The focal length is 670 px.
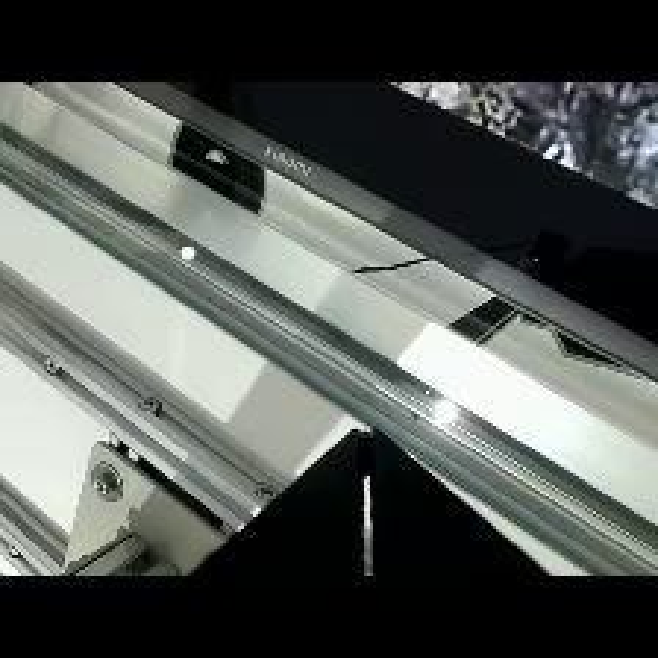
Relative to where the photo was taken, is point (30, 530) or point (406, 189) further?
point (30, 530)

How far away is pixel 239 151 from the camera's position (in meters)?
0.281

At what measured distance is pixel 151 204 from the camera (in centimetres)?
30.9

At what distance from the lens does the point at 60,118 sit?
32.1 cm

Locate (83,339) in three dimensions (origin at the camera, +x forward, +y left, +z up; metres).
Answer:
(0.346, 0.104, 0.014)

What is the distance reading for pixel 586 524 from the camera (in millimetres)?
252

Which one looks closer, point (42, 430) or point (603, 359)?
point (603, 359)

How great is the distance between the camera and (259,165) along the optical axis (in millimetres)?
278

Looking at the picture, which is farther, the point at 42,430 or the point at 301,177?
the point at 42,430

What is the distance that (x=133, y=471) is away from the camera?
1.059 ft

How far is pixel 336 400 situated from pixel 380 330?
0.036 m

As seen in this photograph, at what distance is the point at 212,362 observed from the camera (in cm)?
31.0

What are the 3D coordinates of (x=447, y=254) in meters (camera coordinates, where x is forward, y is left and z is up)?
(0.252, -0.060, 0.042)

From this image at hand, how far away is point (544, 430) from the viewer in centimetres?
25.2

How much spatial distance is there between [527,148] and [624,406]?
96 mm

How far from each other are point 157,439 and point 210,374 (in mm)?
40

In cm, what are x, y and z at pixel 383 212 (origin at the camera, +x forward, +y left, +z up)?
(25.9, -3.7, 5.9)

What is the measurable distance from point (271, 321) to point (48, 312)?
0.134 metres

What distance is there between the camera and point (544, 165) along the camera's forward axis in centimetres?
22.8

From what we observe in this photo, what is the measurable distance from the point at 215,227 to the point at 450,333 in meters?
0.112

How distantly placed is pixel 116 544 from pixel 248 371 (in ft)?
0.352
